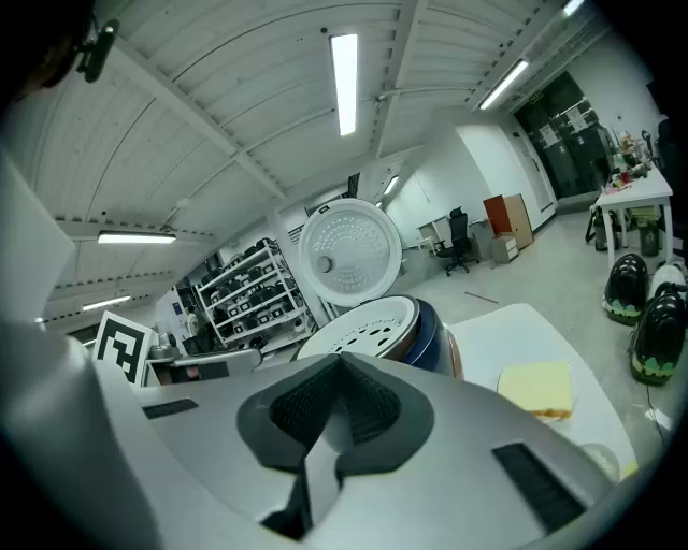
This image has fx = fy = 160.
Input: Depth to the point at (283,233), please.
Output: The point at (283,233) sits about 308 centimetres away.
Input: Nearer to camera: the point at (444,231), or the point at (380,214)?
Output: The point at (380,214) is nearer the lens.
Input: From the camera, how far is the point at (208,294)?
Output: Depth: 297 centimetres.
